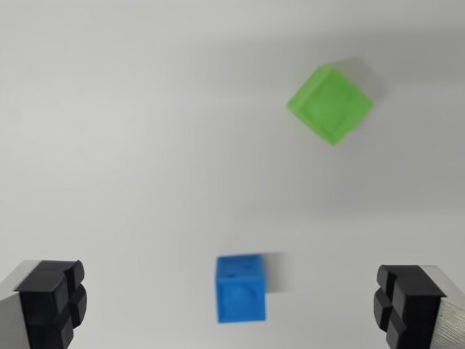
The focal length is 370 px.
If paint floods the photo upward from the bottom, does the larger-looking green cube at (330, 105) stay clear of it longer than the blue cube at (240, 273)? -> yes
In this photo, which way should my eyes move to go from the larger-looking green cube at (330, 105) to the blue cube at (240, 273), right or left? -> left
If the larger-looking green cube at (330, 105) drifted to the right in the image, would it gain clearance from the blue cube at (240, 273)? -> yes
